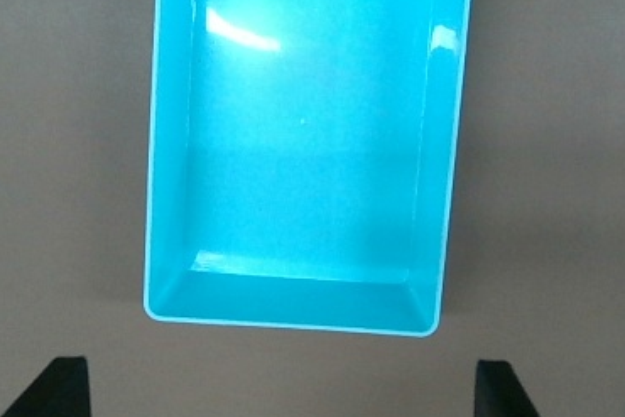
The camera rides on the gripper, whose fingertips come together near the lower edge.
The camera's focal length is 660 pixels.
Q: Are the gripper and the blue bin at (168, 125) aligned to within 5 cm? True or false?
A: False
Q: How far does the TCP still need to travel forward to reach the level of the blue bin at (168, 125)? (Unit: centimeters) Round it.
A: 39 cm
